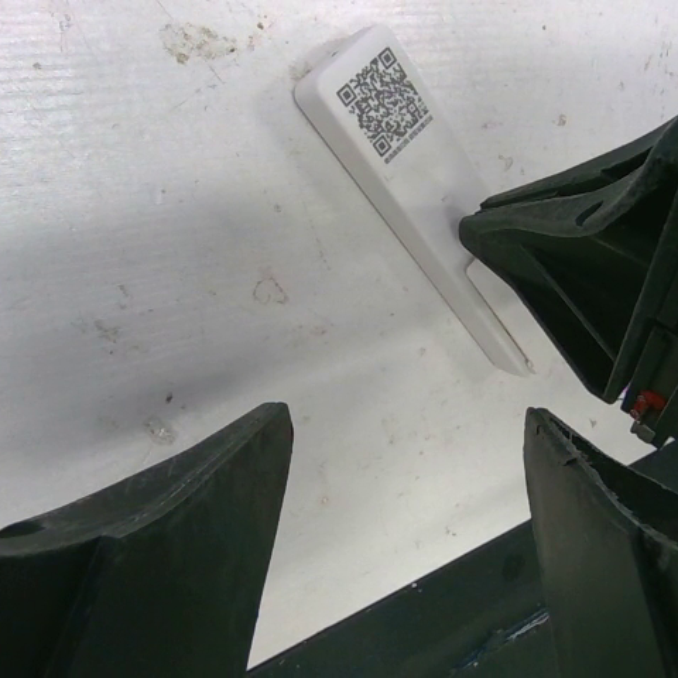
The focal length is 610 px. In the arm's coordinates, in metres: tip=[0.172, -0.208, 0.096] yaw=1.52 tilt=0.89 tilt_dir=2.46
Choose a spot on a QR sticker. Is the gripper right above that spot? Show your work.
QR sticker: at (379, 95)
Spot straight below the gripper: (271, 351)
Error right in the image ≈ 0.032 m
Error up in the image ≈ 0.087 m
Image right, in the arm's axes = (cos(yaw), sin(yaw)) = (cos(1.52), sin(1.52)) = (0.051, 0.999)
Image up, in the arm's axes = (-sin(yaw), cos(yaw)) = (-0.999, 0.051)
Move = error right · image right + error up · image up = 0.032 · (0.051, 0.999) + 0.087 · (-0.999, 0.051) = (-0.085, 0.036) m
Target = tip + move = (0.172, -0.208) + (-0.085, 0.036) = (0.087, -0.172) m
Length of the move = √((-0.085)² + 0.036²) = 0.092 m
Lined up (within 0.02 m)? 0.092 ≥ 0.02, so no
